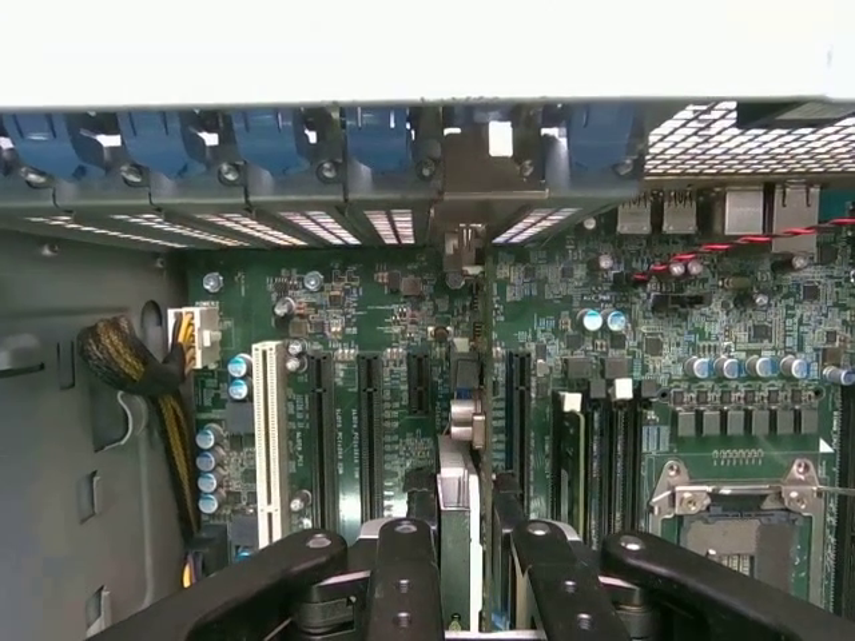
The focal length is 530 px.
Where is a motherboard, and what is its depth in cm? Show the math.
Position in the image: (665, 374)
Opposite edges: (197, 374), (842, 417)
Size in the image = sqrt((842 - 197)^2 + (417 - 374)^2) = 646 px
Real size ≈ 27.4 cm
Depth = focal length * real size / size in the image = 530 * 27.4 / 646 = 22.5 cm
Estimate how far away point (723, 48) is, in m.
0.067
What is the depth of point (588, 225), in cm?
20.4
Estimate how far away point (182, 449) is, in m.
0.210
